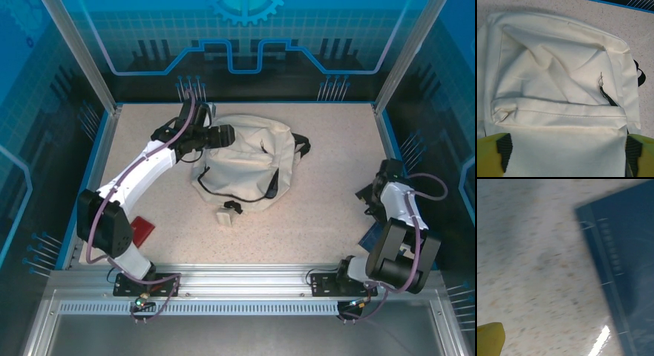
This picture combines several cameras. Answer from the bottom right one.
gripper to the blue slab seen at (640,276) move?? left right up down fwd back Travel 5.1 cm to the right, 1.3 cm up and 4.7 cm forward.
